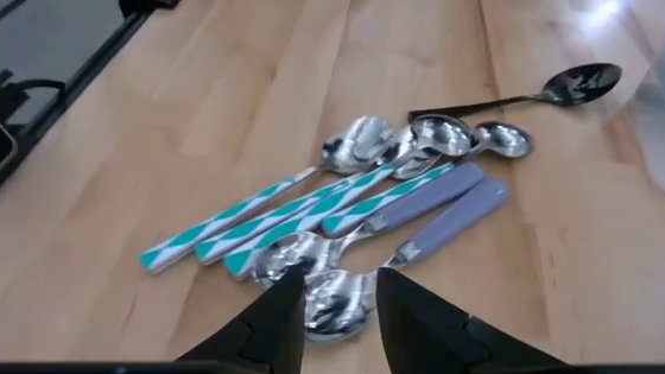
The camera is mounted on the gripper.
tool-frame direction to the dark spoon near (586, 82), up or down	up
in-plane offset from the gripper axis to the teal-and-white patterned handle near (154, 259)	left: 0.096 m, then down: 0.040 m
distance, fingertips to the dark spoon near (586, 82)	0.304 m
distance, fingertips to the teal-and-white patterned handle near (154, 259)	0.138 m
